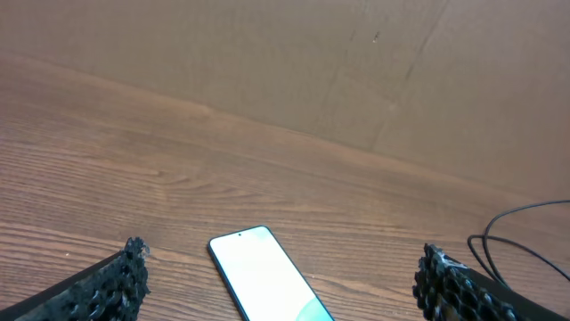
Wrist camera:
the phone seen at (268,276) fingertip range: 210 mm.
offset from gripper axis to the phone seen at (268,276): 17 mm to the left, then 158 mm down.
